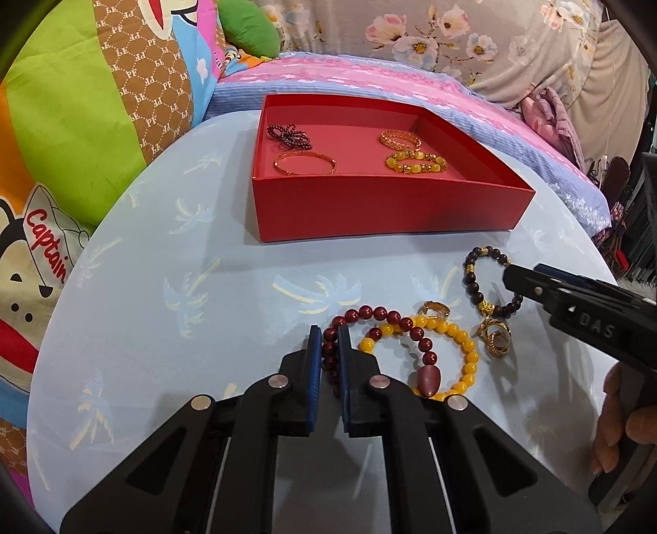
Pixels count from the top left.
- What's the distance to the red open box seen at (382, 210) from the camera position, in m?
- 0.160 m.
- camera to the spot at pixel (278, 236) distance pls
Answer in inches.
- 6.4 in.
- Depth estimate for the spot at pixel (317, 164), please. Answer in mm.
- 240 mm.
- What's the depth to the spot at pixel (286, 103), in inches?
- 11.3 in.
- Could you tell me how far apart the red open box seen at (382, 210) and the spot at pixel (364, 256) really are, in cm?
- 3.3 cm.
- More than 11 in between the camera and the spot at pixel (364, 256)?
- No.
